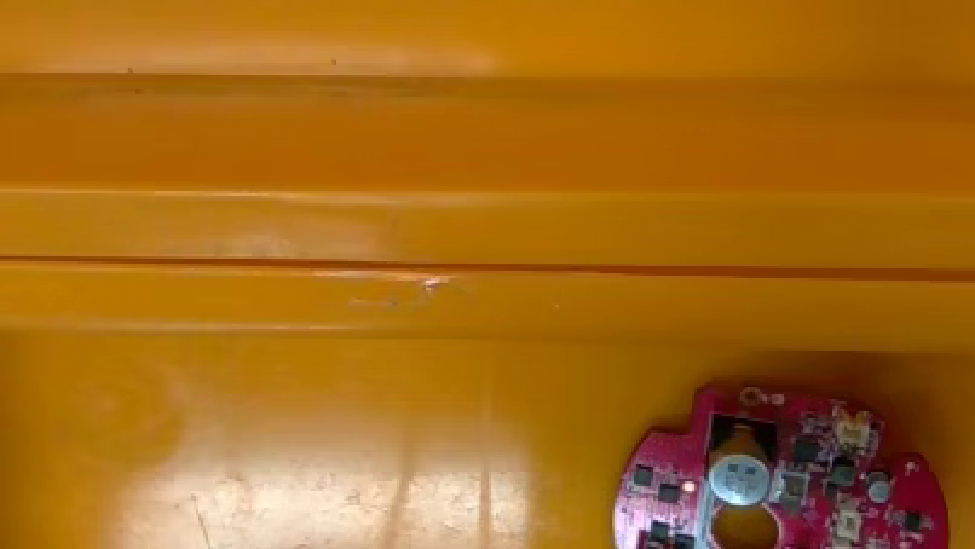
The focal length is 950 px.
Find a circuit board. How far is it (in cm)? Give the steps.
Location: (695, 530)
Edge pixels: (616, 535), (937, 486)
Apparent size = √((937 - 616)² + (535 - 486)²) = 325 px
True size ≈ 8.9 cm
Distance = focal length × true size / apparent size = 950 × 8.9 / 325 = 26.0 cm
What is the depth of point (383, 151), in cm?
19.6
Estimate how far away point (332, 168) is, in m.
0.19
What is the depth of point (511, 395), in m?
0.26
